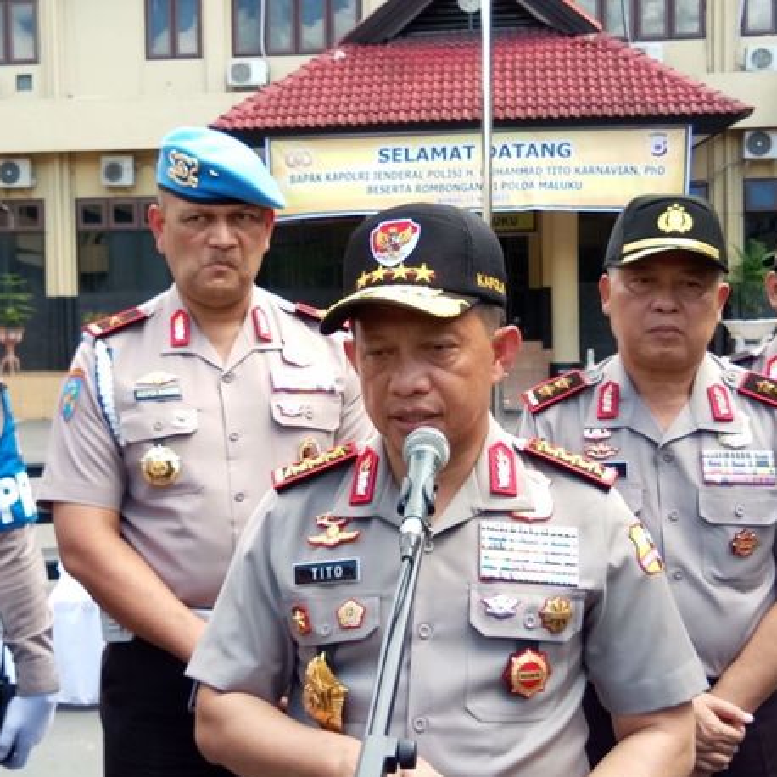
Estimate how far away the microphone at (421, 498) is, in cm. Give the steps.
Edge pixels: (420, 427), (411, 555)
Real size across the view: about 16.4 cm
Apparent size = sqrt((420 - 411)^2 + (555 - 427)^2) = 128 px
Focal length: about 1380 px
Distance from the camera = focal length * real size / apparent size = 1380 * 16.4 / 128 = 176.8 cm
